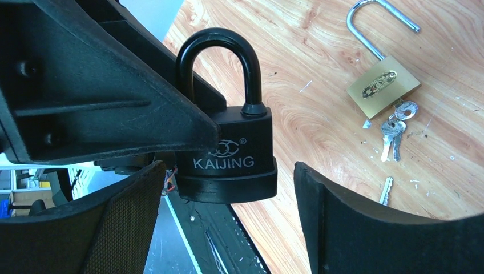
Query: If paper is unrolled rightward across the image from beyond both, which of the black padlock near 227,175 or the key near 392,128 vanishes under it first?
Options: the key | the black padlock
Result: the black padlock
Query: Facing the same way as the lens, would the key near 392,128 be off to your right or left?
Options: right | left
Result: right
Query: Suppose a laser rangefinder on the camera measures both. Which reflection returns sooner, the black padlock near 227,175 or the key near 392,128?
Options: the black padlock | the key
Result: the black padlock
